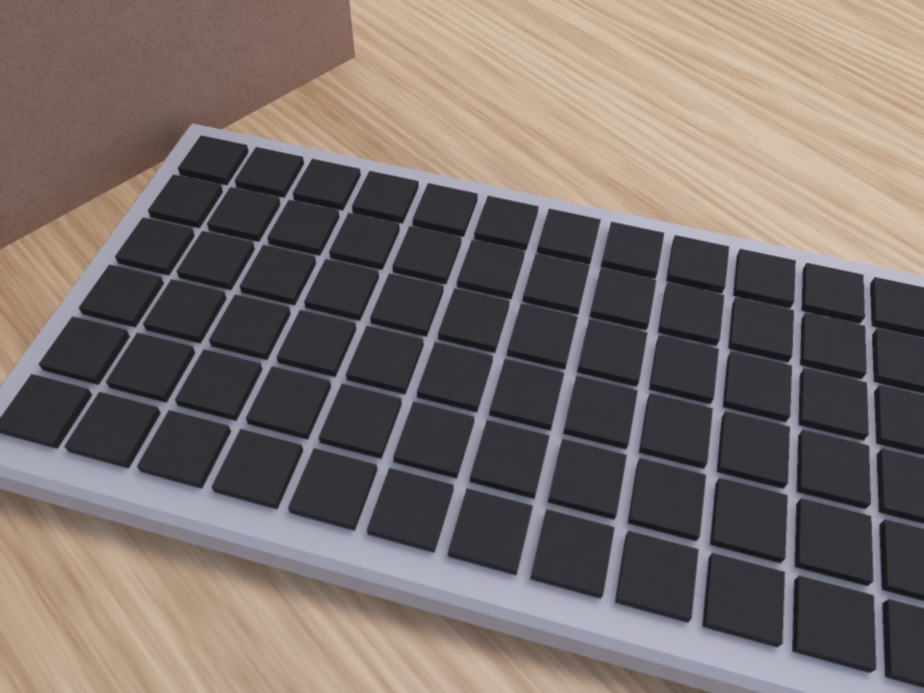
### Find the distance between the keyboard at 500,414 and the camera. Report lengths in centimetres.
19.5

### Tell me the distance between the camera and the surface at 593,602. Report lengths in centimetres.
17.0

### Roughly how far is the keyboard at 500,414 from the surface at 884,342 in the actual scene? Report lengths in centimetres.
10.6

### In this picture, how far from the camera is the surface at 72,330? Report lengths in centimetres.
20.5

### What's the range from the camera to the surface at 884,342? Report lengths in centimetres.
20.9

